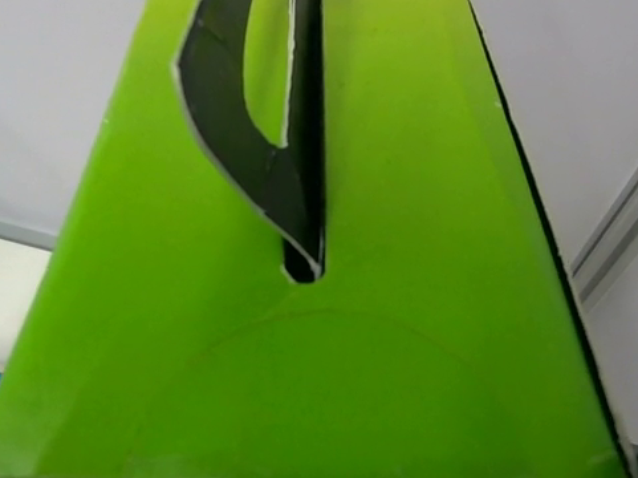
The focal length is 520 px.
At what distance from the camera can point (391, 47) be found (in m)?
0.08

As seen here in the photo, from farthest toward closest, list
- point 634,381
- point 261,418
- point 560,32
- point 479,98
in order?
point 634,381, point 560,32, point 479,98, point 261,418

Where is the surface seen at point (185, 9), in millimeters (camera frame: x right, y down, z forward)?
(-21, -36, 84)

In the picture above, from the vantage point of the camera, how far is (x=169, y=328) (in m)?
0.05

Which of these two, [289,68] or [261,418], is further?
[289,68]

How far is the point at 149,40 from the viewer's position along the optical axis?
0.08 m

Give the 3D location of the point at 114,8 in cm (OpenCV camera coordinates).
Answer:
(-17.1, -19.2, 44.0)

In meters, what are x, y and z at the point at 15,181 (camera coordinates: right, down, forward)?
(-0.393, -0.074, 0.666)

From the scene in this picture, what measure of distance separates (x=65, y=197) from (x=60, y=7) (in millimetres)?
271

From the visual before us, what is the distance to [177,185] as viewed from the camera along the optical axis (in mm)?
61

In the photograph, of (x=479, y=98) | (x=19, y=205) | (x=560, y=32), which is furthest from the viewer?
(x=19, y=205)

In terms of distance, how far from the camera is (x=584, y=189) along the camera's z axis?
44.4 centimetres

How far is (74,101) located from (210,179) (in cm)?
54.3

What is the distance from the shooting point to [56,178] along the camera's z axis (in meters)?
0.64

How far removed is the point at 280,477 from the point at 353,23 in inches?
2.58

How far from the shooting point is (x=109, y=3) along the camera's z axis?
0.44 meters

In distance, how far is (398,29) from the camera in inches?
3.09

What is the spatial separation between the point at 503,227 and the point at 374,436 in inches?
1.01

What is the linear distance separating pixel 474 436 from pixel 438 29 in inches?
2.33

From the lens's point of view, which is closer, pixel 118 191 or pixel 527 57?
pixel 118 191

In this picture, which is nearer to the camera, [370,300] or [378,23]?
[370,300]

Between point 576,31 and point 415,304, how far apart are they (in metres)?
0.37

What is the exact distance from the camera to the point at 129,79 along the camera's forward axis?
0.07 m
